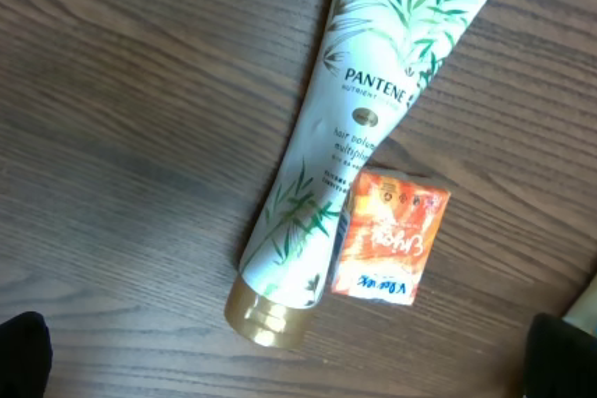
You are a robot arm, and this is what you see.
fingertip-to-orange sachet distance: 17 centimeters
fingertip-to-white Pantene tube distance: 13 centimeters
